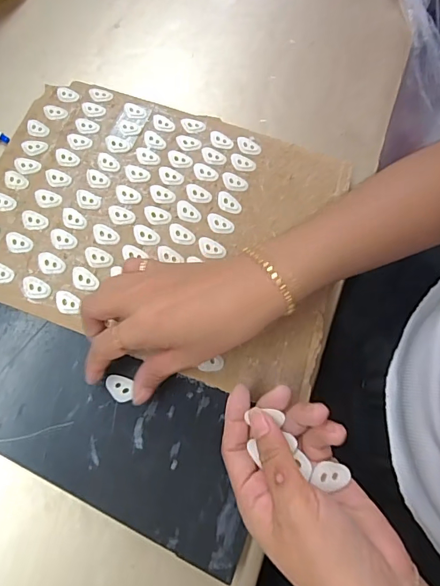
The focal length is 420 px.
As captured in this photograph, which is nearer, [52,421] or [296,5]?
[52,421]

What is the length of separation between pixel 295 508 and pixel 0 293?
10.28 inches

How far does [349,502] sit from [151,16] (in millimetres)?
512

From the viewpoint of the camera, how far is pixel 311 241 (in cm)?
30.8

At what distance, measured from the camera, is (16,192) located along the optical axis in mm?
355

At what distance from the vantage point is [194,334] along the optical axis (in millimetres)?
276

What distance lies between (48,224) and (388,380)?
1.030 ft

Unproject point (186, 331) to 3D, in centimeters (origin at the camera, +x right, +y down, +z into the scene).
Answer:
(-2.3, 2.2, 27.4)

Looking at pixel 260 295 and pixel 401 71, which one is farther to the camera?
pixel 401 71

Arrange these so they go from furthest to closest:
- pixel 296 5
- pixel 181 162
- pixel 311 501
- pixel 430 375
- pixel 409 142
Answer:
pixel 409 142 → pixel 296 5 → pixel 181 162 → pixel 430 375 → pixel 311 501

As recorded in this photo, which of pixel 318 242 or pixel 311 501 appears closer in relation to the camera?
pixel 311 501

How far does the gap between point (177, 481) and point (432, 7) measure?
63.1 centimetres

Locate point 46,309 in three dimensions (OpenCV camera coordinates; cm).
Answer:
(-14.4, 1.2, 33.9)

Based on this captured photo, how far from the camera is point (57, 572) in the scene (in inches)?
12.80

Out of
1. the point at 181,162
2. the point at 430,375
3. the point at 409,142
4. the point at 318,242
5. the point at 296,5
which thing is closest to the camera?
the point at 318,242

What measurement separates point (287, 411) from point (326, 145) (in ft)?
0.91

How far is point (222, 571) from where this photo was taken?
0.32 metres

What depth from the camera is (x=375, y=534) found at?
277mm

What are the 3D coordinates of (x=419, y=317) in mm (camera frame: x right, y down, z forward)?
(160, 15, 375)

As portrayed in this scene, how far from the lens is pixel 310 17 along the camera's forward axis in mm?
491

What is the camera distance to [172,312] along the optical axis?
0.27 m

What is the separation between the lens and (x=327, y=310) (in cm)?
37.4

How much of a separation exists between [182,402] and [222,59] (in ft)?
1.22
